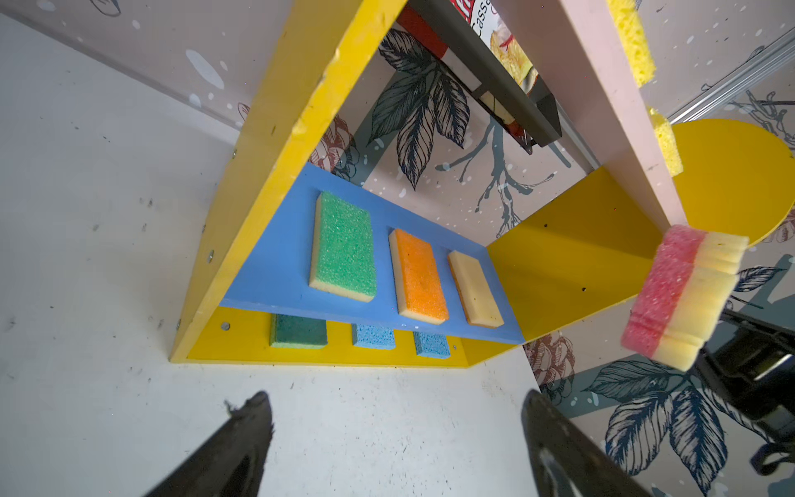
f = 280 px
Alignment to the yellow sponge @ <636, 52>, two components please: lateral and vertical. I need it in inches.
right by 5.0 inches and up by 4.1 inches
Is the green sponge @ <343, 261> less than 4 inches from the gripper's fingertips?
no
From the wrist camera, does the light blue sponge @ <432, 346> show up left or right of the gripper?
right
How much does the wrist need to advance for the fingertips to be even with the yellow sponge @ <636, 52>, in inches?
around 4.3 inches
How far ahead, along the approach direction, is the light blue sponge @ <432, 346> from the gripper fingers, in inches?
around 12.6 inches
